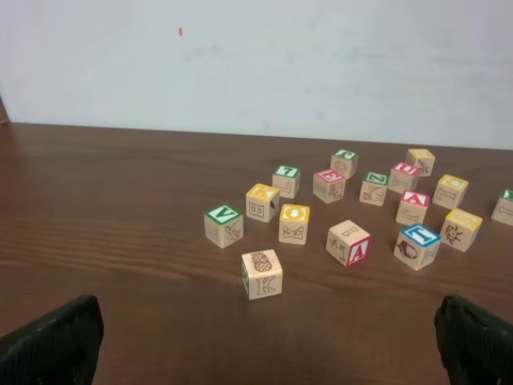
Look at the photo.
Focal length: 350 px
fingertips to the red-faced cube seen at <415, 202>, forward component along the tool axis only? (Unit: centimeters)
27.6 cm
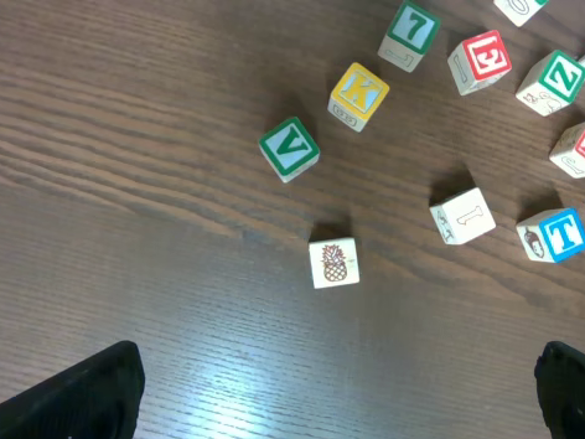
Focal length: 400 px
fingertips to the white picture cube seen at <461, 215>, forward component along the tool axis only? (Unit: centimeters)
17.8 cm
